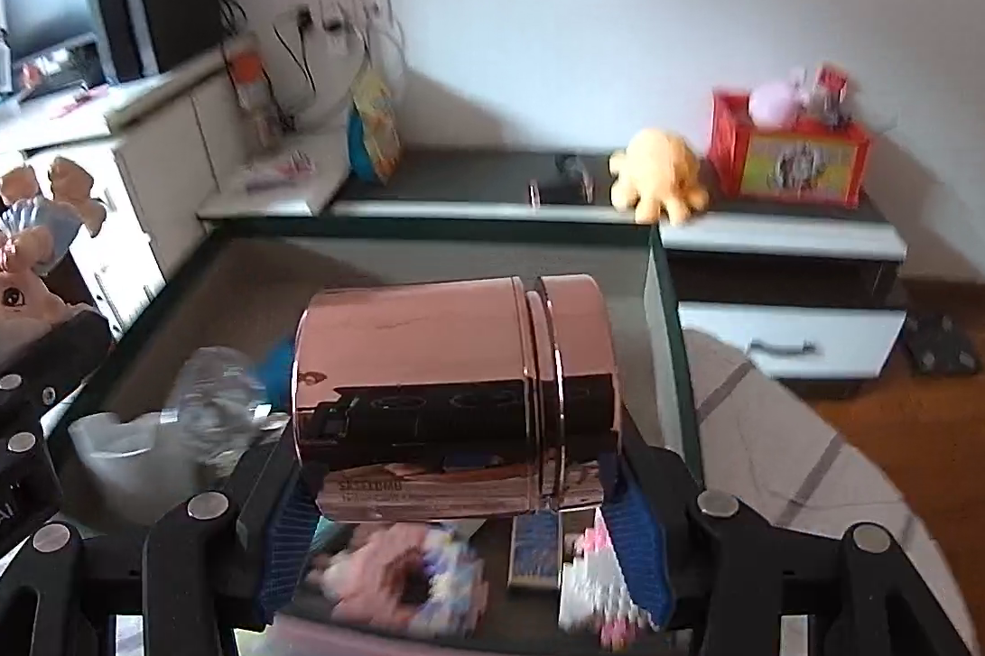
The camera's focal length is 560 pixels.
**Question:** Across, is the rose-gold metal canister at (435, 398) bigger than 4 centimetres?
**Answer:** Yep

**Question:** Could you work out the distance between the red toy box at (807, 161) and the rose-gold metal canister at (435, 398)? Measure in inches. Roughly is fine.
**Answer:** My estimate is 45 inches.

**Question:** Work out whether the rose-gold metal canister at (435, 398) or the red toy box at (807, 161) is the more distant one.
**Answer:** the red toy box

